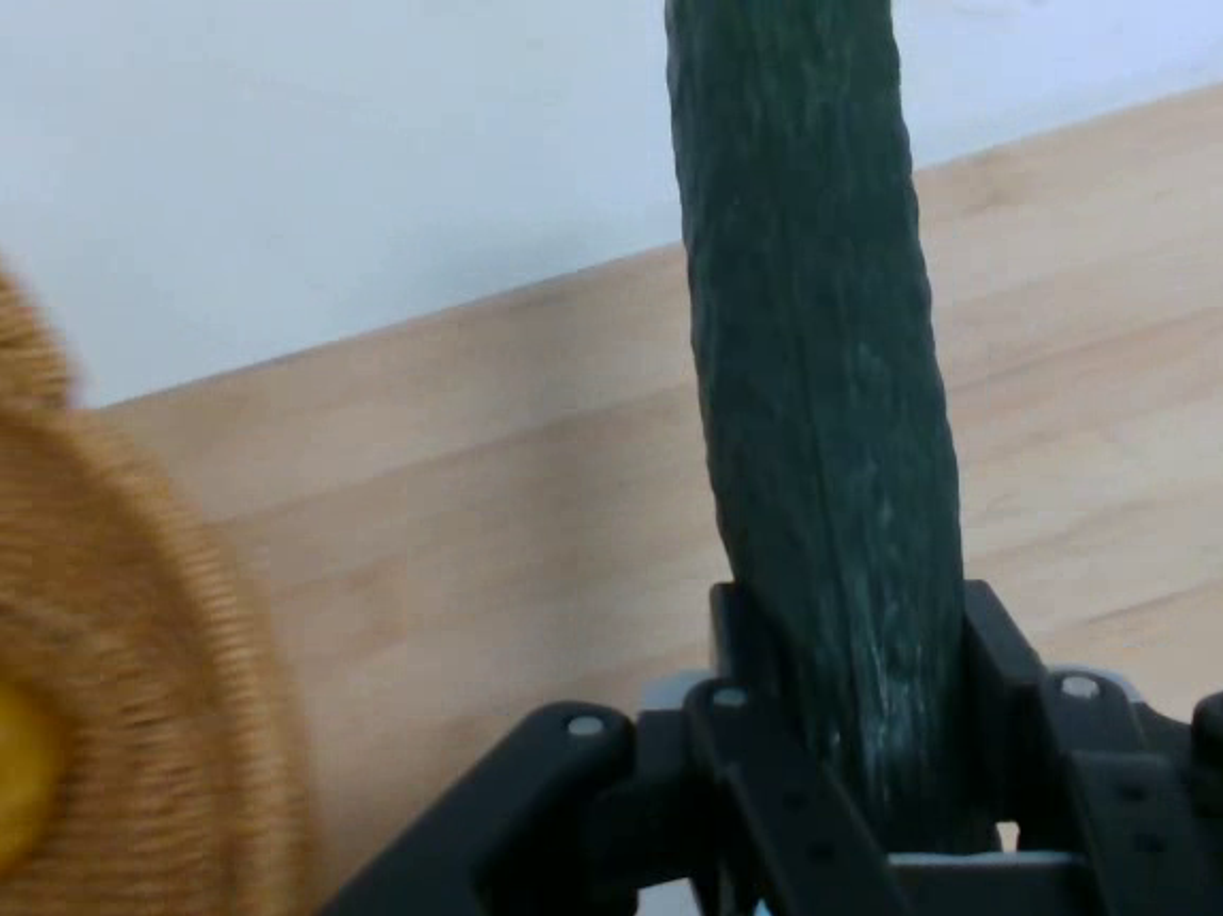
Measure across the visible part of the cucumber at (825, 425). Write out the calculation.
Actual span ≈ 3.3 cm
Opposite edges: (707, 440), (944, 410)
Apparent span = sqrt((944 - 707)^2 + (440 - 410)^2) = 239 px
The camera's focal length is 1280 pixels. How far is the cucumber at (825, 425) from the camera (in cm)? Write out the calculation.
Distance = focal length * actual span / apparent span = 1280 * 3.3 / 239 = 17.7 cm
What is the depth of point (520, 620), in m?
0.33
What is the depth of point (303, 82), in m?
0.40
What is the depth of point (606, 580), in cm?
33.0
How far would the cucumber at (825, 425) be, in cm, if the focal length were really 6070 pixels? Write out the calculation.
Distance = focal length * actual span / apparent span = 6070 * 3.3 / 239 = 83.8 cm
